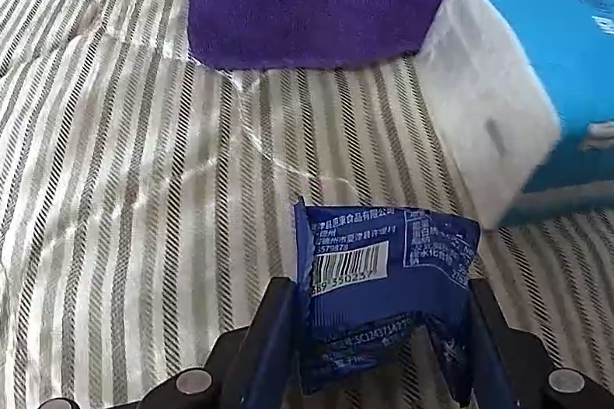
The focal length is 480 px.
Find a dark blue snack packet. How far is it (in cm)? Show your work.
Position in the image: (379, 273)
Edges: (378, 365), (387, 208)
Apparent size = √((387 − 378)² + (365 − 208)²) = 157 px
Real size ≈ 3.9 cm
Distance = focal length × real size / apparent size = 480 × 3.9 / 157 = 11.9 cm
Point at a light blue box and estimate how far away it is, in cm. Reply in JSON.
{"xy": [570, 95], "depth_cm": 12.5}
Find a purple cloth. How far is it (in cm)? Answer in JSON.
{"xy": [259, 10], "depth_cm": 17.1}
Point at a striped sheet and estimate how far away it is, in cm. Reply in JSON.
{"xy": [38, 206], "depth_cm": 13.2}
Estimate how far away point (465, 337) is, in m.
0.105
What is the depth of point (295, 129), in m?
0.174
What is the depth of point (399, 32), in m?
0.192
